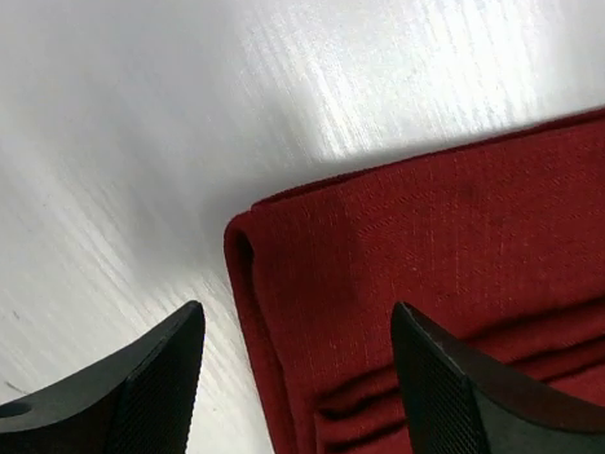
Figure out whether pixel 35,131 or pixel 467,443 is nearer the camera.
Pixel 467,443.
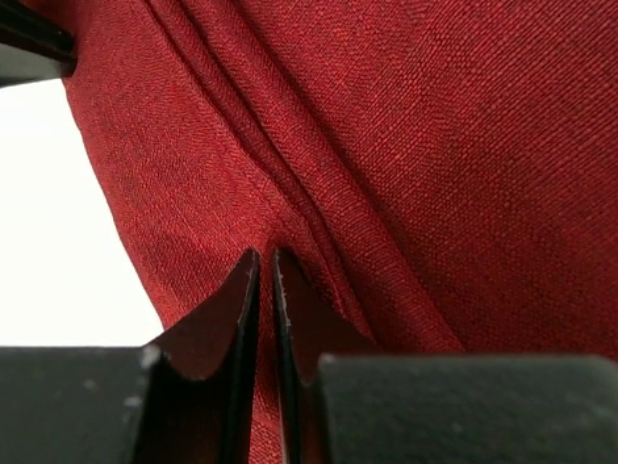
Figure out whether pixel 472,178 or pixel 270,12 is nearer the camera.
Pixel 472,178.
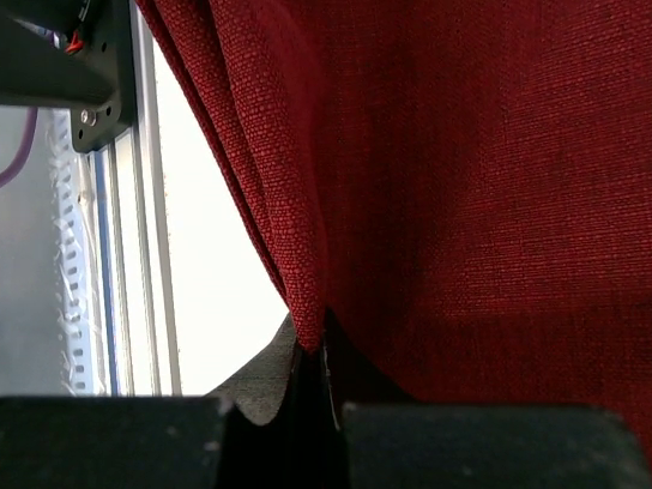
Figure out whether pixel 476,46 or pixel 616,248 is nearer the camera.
Pixel 616,248.
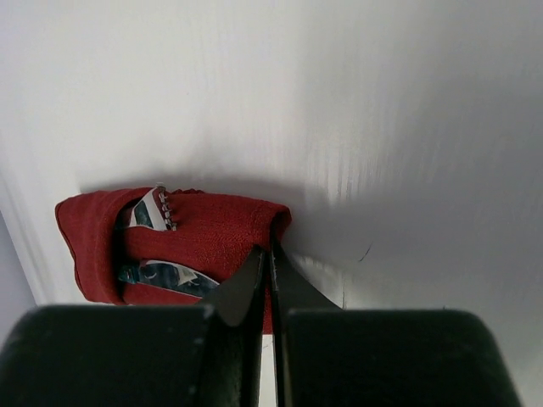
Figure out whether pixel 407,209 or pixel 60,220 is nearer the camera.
Pixel 407,209.
